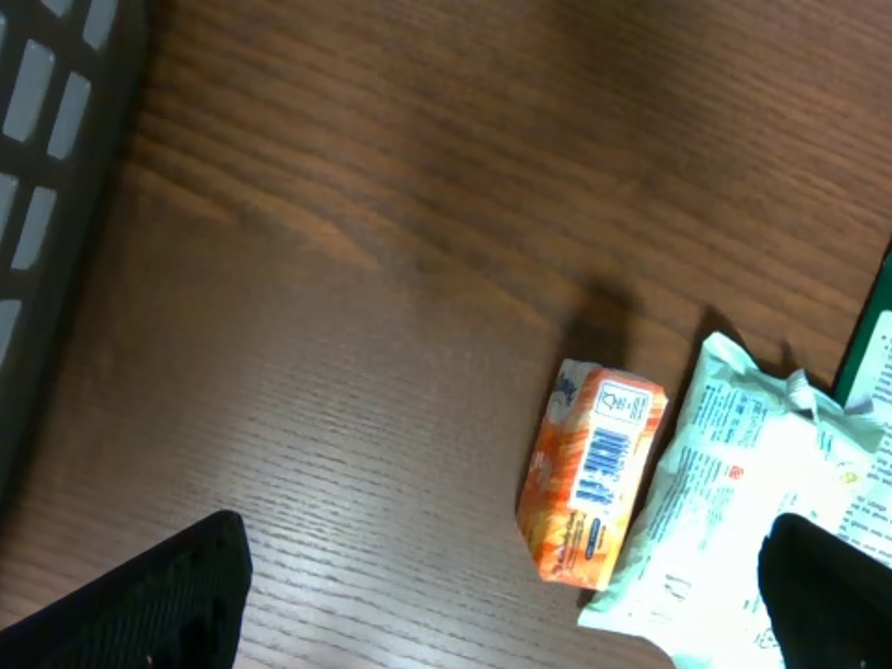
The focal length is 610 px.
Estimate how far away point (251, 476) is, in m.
0.24
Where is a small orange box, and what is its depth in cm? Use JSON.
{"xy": [604, 407], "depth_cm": 20.3}
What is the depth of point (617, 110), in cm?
25.5
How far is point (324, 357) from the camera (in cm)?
24.5
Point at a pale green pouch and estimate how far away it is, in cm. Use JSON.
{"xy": [766, 458], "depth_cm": 23.4}
